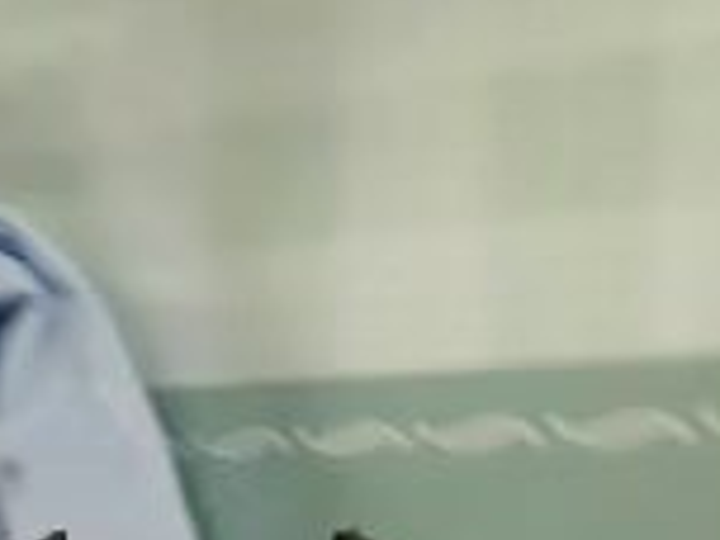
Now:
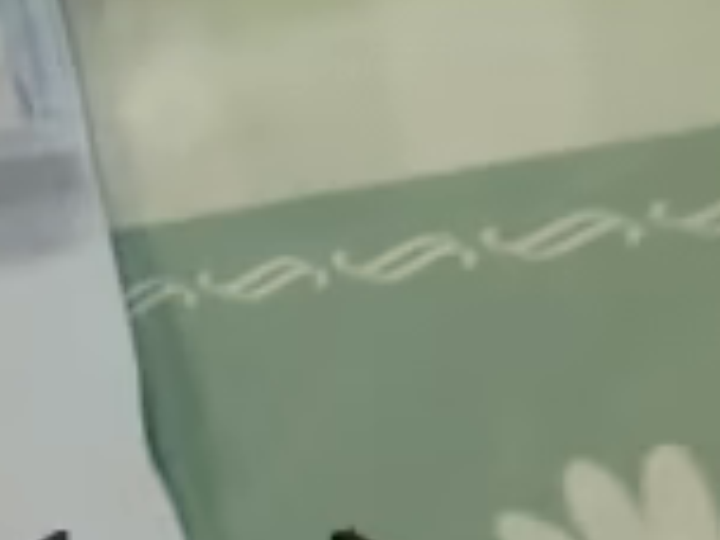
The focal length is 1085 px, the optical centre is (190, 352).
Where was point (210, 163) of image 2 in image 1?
[489, 329]
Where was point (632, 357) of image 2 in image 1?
out of view
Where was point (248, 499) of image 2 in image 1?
out of view
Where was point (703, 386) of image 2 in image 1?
out of view
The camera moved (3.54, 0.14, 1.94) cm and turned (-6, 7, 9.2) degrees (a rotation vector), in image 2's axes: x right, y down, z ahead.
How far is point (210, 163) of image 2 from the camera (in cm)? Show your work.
In image 1: (489, 329)
Lens distortion: small
Without the rotation = (489, 329) rotated by (6, -7, -9.2) degrees = (337, 181)
Disparity in x = 337 - 210 = 127 px
Pixels from centre = 337 - 190 = 147 px
Depth = (focal length * move right - pixels from centre * move ahead) / disparity = (1085 * 3.54 - 147 * 1.94) / 127 = (3840.9 - 285.18) / 127 = 3555.72 / 127 = 28.0 cm
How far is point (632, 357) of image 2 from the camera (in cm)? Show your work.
In image 1: out of view, so can't triangulate
Depth by eye: about 26.1 cm
